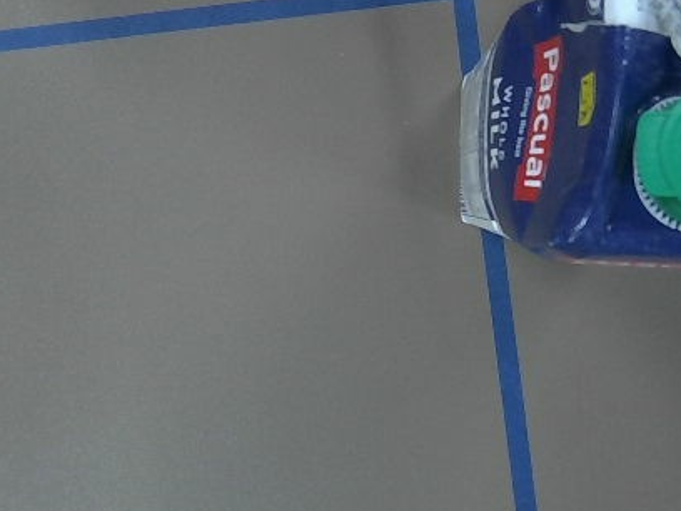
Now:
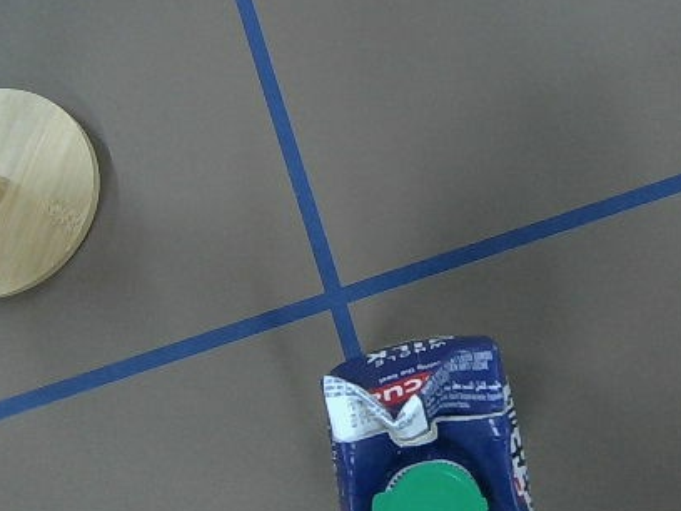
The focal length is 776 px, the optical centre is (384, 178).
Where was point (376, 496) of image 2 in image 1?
[644, 116]
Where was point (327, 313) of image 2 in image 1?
[448, 2]
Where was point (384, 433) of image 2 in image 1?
[666, 36]
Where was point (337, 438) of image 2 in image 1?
[613, 19]
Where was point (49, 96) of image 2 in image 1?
out of view
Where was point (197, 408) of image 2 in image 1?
[274, 81]
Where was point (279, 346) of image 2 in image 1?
[383, 30]
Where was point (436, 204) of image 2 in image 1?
out of view
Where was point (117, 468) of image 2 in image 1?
[168, 130]
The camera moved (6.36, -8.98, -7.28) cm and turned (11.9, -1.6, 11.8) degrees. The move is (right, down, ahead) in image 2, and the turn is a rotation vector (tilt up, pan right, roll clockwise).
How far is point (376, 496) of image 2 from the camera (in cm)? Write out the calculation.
Match in image 1: (644, 116)
Lens distortion: small
Corrected for the turn = (644, 116) rotated by (-11.9, 1.6, -11.8) degrees = (666, 222)
Parallax in x = 666 - 376 = 290 px
Pixels from centre = 666 - 384 = 282 px
Depth = (focal length * move right - pixels from centre * move ahead) / parallax = (776 * 6.36 - 282 * (-7.28)) / 290 = (4935.36 - (-2052.96)) / 290 = 6988.32 / 290 = 24.1 cm
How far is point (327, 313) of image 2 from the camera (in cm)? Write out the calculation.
Match in image 1: (448, 2)
Lens distortion: small
Corrected for the turn = (448, 2) rotated by (-11.9, 1.6, -11.8) degrees = (448, 154)
Parallax in y = 154 - 313 = -159 px
Pixels from centre = 154 - 178 = -24 px
Depth = (focal length * move down - pixels from centre * move ahead) / parallax = (776 * (-8.98) - (-24) * (-7.28)) / (-159) = (-6968.48 - 174.72) / (-159) = -7143.2 / (-159) = 44.9 cm
